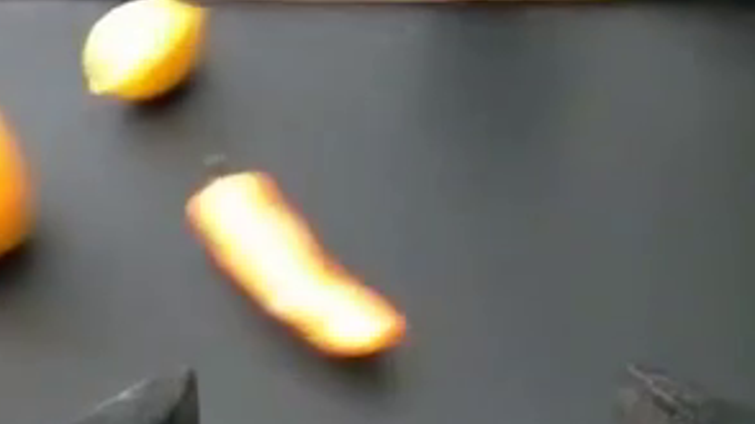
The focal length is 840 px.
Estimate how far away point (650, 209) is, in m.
0.395
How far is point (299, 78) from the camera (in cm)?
50.2
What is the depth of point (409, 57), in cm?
50.0
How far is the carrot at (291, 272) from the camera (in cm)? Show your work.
Actual size ≈ 3.8 cm
Edges: (260, 302), (320, 245)
Apparent size = √((320 - 260)² + (302 - 245)²) = 83 px
Depth = focal length × actual size / apparent size = 840 × 3.8 / 83 = 38.5 cm
